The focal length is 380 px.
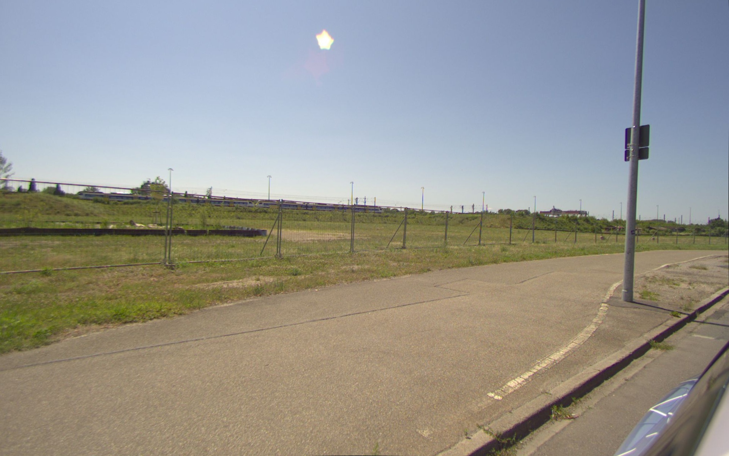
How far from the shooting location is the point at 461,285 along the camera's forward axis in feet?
27.1

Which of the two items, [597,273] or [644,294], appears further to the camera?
[597,273]

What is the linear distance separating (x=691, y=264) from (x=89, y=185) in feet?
73.5

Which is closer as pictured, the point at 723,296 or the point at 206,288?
the point at 206,288

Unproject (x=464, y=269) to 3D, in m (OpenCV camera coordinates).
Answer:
(2.97, 1.26, 10.71)

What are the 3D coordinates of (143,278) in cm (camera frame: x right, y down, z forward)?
(-468, 115, 818)

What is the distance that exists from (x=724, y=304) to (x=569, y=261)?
6582mm

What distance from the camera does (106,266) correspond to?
9.64 metres

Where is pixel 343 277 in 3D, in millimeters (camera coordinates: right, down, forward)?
(-372, 1191, 8584)

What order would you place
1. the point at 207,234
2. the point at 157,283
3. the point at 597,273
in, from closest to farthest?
the point at 157,283
the point at 597,273
the point at 207,234

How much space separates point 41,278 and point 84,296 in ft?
9.16

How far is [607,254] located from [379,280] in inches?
648

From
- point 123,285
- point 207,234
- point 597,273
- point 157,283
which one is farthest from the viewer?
point 207,234

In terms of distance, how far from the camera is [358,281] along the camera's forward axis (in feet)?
27.8

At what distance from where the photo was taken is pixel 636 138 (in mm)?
7502

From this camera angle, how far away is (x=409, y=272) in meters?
9.83

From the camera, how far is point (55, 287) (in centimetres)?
667

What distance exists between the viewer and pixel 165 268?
31.8 ft

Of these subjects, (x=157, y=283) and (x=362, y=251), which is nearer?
(x=157, y=283)

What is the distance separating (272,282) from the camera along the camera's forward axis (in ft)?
25.7

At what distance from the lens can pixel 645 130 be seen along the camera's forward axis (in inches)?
295

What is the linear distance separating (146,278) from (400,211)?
1105 cm

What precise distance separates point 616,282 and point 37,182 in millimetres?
13729
